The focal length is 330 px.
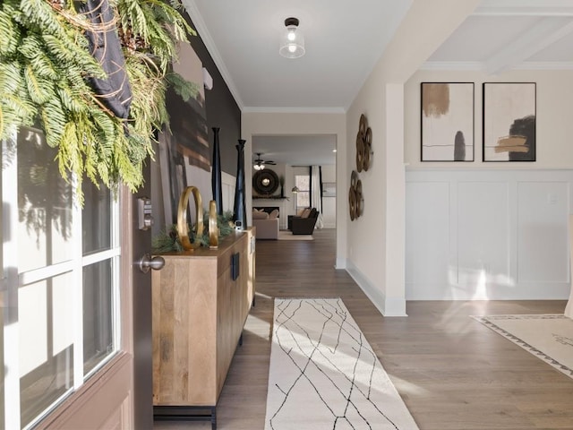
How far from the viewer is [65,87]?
0.48 metres

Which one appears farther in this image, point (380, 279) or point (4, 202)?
point (380, 279)

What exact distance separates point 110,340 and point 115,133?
0.55m

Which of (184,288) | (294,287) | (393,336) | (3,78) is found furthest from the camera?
(294,287)

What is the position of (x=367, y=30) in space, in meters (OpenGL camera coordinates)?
(0.72, 1.63, -2.89)

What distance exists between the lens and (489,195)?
12.1ft

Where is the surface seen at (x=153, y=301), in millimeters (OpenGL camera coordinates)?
(-597, -388, -1464)

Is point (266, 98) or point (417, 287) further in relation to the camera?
point (266, 98)

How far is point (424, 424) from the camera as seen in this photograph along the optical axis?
1585mm

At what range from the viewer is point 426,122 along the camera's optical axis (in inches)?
141

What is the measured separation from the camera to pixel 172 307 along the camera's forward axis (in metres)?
1.47

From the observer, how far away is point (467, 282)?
12.1 ft

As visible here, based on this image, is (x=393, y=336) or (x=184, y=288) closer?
(x=184, y=288)

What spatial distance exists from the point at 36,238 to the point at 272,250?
6997 millimetres

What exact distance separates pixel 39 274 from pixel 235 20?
2.75 metres

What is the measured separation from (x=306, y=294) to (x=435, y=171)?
2.04m

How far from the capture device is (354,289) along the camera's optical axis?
408cm

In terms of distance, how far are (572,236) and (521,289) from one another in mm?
1876

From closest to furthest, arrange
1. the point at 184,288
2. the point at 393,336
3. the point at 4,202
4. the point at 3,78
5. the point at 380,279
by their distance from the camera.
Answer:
the point at 3,78 < the point at 4,202 < the point at 184,288 < the point at 393,336 < the point at 380,279

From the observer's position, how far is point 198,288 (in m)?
1.47

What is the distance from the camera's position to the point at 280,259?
20.7 ft

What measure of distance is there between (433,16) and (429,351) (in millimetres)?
2291

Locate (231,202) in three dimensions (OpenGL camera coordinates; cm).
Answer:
(-68, 15, -404)
